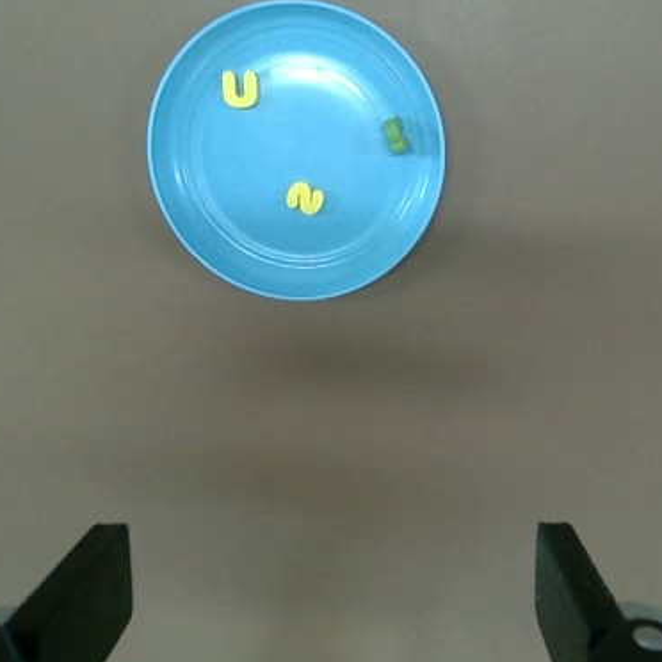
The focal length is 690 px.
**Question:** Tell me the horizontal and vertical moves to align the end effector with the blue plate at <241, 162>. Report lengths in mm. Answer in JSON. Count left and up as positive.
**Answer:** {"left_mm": 86, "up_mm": 113}

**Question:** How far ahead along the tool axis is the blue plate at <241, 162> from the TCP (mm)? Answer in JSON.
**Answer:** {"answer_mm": 323}

